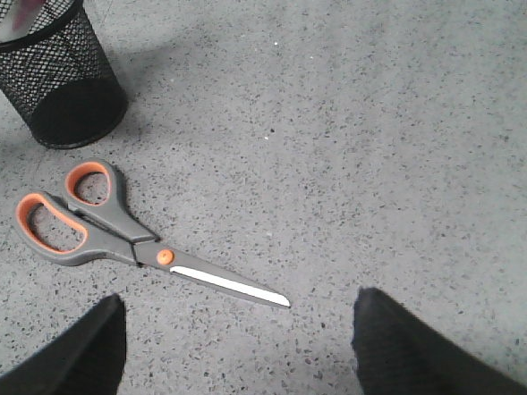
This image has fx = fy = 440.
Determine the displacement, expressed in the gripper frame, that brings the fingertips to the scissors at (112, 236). 3.3 inches left, then 1.8 inches down, then 6.2 inches forward
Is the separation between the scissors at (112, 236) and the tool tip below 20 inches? yep
